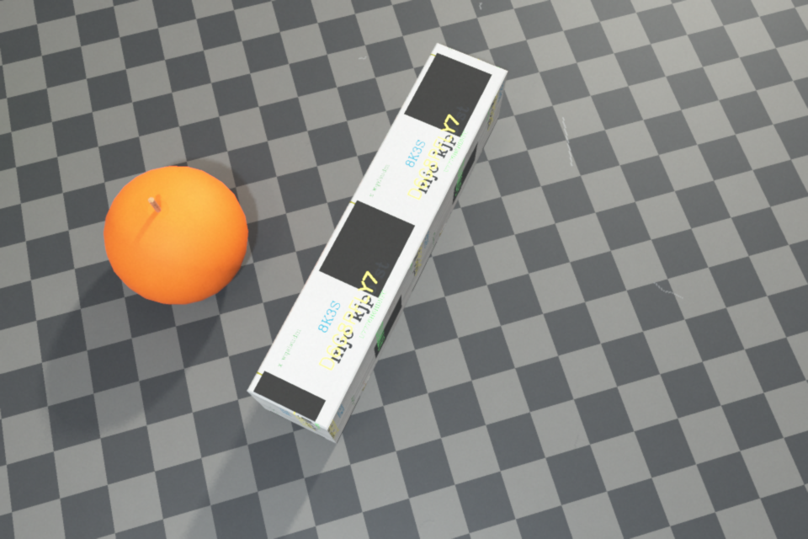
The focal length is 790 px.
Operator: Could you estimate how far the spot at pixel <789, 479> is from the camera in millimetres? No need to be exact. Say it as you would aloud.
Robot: three hundred fifty-six millimetres
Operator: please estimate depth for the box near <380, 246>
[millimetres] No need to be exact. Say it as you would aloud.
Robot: three hundred forty-six millimetres
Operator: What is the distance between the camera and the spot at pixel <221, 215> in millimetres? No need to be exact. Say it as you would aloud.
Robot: three hundred forty-eight millimetres
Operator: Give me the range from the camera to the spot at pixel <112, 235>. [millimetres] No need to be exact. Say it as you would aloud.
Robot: three hundred forty-three millimetres
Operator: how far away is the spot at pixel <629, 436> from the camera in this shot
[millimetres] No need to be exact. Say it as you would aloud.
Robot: three hundred sixty-three millimetres
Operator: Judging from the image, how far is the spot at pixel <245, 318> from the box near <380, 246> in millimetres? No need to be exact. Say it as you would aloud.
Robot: eighty-four millimetres
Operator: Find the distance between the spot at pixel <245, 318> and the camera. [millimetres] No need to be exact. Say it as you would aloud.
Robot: three hundred eighty-three millimetres
